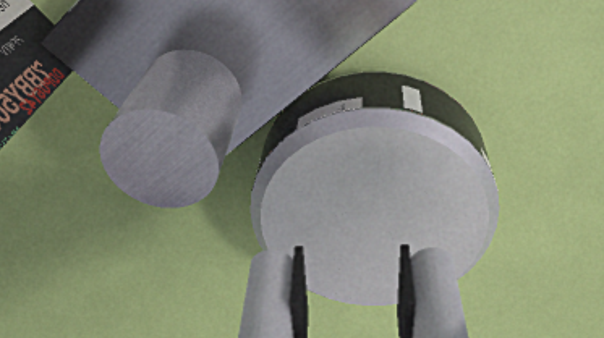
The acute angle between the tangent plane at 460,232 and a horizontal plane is 0°.
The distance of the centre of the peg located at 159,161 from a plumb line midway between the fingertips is 5.3 centimetres.
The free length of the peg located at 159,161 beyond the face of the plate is 3.8 centimetres.
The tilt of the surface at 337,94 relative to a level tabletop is 90°.
